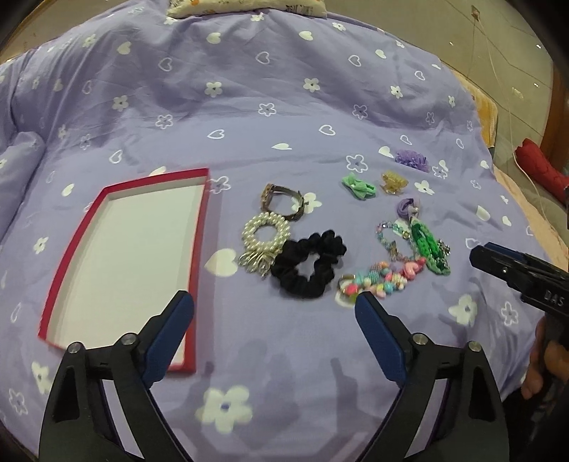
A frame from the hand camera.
Input: how about the green bow clip at <357, 187>, is it farther than 700 millimeters from the camera
A: Yes
B: No
Output: B
Input: I want to know how far the purple flower at <412, 160> is from the camera.
A: 367 millimeters
B: 670 millimeters
Output: A
Input: Need depth of the red tray at <199, 242> from the camera.
A: 350 millimeters
B: 241 millimeters
C: 507 millimeters
D: 735 millimeters
Output: B
